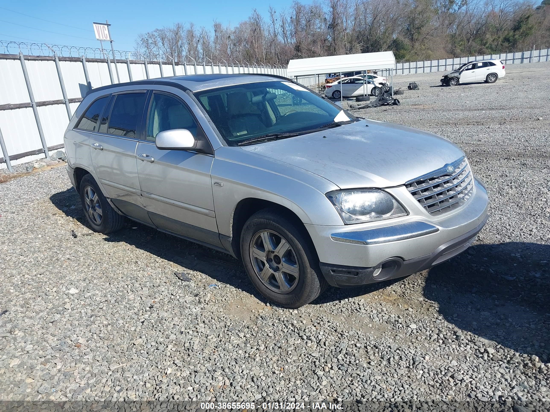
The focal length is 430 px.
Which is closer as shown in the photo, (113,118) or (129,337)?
(129,337)

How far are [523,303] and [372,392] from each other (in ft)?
5.18

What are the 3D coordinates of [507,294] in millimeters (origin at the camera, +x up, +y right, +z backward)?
(-719, 1892, -3459)

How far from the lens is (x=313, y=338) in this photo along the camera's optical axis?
316cm

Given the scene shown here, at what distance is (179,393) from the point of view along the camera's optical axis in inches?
107

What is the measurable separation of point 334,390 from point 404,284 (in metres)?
1.46

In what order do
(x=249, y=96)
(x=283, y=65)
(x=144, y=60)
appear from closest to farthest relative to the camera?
(x=249, y=96), (x=144, y=60), (x=283, y=65)

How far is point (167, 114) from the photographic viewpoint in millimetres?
4359

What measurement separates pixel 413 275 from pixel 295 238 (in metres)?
1.38

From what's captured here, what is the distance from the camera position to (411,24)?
249 ft

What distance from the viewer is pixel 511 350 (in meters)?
2.81

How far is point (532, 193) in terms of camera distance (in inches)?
231

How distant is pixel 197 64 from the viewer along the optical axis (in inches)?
866

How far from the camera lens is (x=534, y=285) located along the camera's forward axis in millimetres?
3545

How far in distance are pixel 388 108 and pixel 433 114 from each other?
181 inches

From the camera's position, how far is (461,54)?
7675 centimetres

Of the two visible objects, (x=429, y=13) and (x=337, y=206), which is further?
(x=429, y=13)

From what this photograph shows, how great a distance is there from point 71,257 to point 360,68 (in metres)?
23.5

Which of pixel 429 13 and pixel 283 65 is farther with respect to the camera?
pixel 429 13

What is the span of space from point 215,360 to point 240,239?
1080mm

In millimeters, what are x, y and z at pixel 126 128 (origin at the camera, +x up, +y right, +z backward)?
(876, -1666, -4789)

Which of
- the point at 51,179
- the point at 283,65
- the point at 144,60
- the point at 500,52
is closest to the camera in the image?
the point at 51,179

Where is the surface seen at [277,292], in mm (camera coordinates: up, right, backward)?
(-716, 17, -3535)
